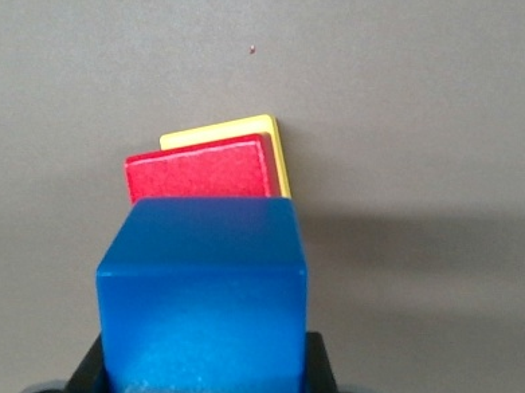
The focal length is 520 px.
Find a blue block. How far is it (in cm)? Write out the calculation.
Location: (202, 276)
Edges: (101, 314), (305, 314)
Size in pixels = 305 - 101 = 204 px
True size ≈ 5.0 cm
Distance from the camera = focal length * true size / size in pixels = 520 * 5.0 / 204 = 12.7 cm
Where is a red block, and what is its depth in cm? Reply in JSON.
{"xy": [235, 165], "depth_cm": 17.8}
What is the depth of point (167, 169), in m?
0.18
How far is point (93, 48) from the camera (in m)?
0.27
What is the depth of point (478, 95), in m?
0.26
